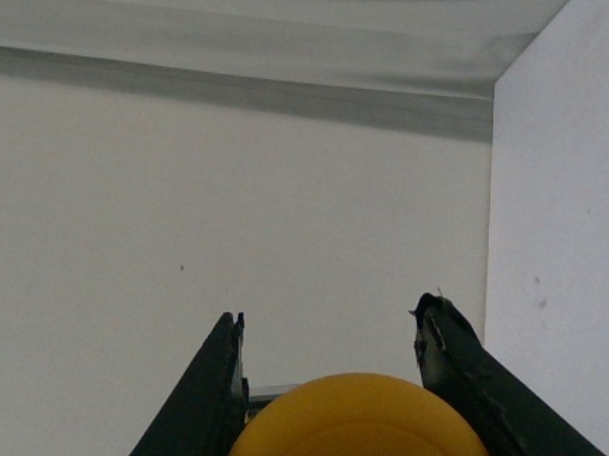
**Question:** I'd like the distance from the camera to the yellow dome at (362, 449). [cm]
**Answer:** 6.9

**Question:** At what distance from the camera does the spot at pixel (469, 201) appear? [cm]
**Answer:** 81.1

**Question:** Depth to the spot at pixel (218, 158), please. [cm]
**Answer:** 78.8

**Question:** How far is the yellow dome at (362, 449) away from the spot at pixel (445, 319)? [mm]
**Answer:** 31

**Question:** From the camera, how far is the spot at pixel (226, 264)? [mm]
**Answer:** 777

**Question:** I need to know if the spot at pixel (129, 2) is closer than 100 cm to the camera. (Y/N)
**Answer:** Y

